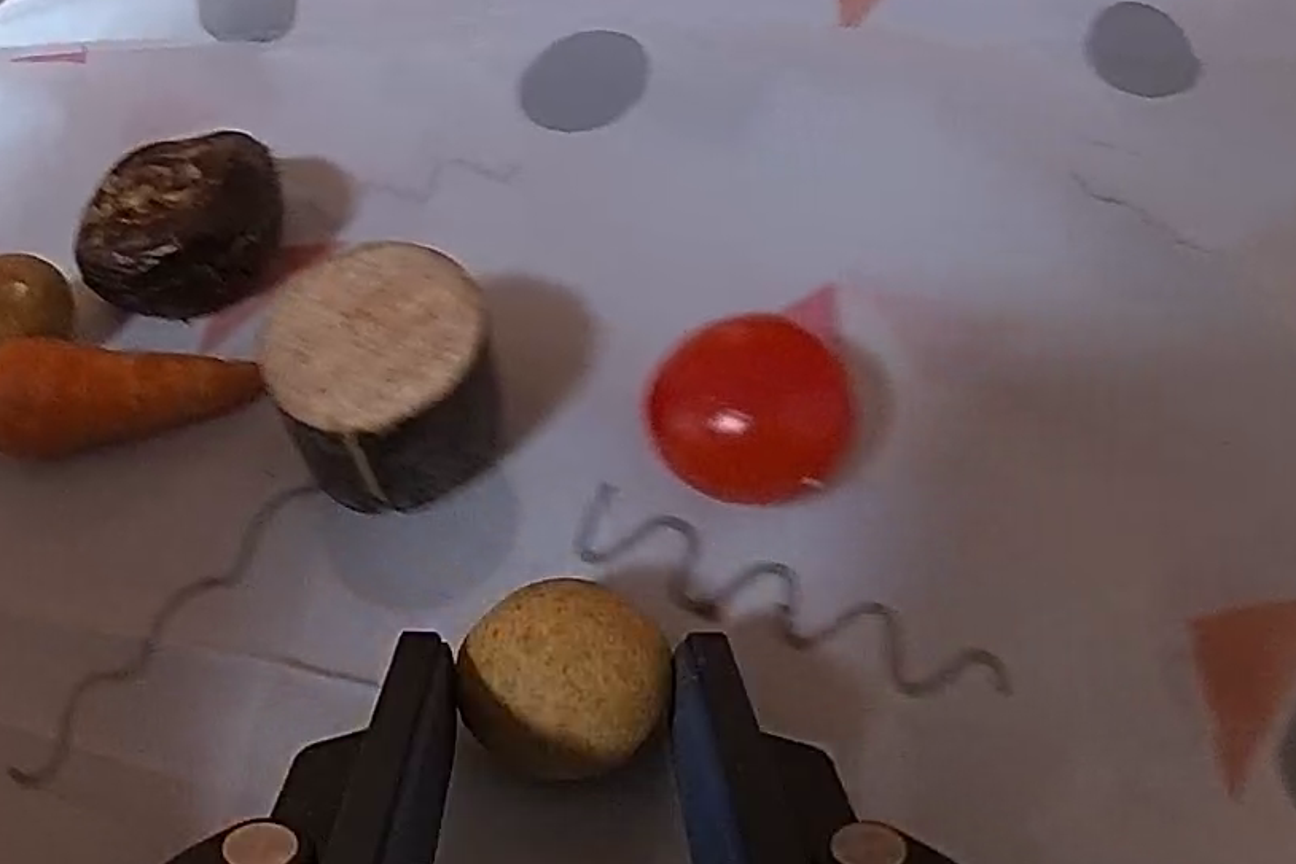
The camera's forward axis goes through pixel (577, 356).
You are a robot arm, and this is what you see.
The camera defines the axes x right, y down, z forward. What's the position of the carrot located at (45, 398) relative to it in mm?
[-88, 0, 152]

